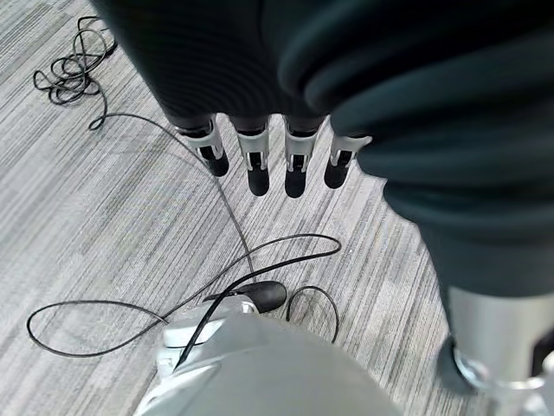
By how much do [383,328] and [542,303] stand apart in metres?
0.541

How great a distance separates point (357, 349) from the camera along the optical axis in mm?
573

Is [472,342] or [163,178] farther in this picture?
[163,178]

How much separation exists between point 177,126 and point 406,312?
0.637 meters

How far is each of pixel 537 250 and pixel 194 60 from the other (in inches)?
4.51

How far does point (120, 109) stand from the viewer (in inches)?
25.66

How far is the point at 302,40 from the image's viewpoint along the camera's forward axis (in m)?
0.057

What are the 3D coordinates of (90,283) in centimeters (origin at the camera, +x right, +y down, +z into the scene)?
(-38.7, 12.1, 54.6)

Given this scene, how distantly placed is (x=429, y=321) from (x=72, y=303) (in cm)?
75.0

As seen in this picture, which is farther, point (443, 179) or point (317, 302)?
point (317, 302)

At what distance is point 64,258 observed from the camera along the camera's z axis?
1.814 feet

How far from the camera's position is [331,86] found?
0.067 meters

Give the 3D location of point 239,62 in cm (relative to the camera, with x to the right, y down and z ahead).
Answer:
(-1.1, -4.1, 7.0)

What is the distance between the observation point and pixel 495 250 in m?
0.088

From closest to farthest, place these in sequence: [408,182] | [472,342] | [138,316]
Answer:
1. [408,182]
2. [472,342]
3. [138,316]

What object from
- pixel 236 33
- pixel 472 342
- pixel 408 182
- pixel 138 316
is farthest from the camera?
pixel 138 316

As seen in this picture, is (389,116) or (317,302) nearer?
(389,116)

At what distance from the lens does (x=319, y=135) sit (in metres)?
0.673

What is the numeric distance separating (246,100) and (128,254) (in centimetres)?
58.4

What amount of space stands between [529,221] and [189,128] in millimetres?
121

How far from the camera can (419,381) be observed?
22.78 inches

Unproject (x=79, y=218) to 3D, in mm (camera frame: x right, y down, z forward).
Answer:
(-432, -10, 577)

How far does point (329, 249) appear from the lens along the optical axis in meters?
0.616
